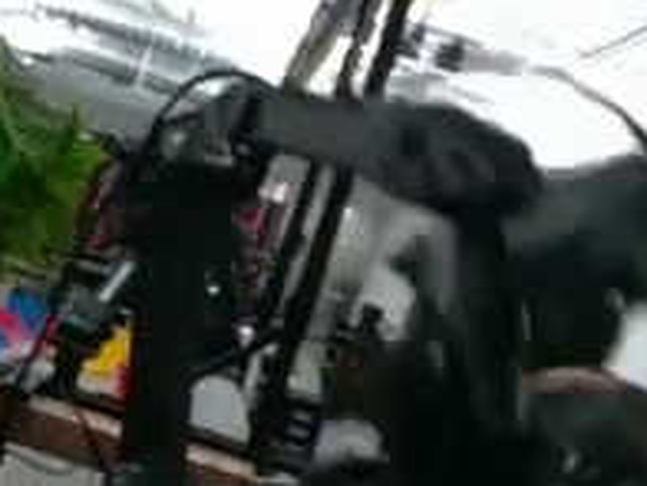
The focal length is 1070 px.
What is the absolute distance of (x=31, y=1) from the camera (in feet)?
16.68

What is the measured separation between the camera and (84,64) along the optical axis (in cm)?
510.0

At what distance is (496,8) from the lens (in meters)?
4.95

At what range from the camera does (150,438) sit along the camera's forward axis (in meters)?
0.73

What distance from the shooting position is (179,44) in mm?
5113

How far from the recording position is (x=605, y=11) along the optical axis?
16.191 feet

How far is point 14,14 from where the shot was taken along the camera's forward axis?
5.08 metres

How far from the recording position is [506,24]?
4.95 m
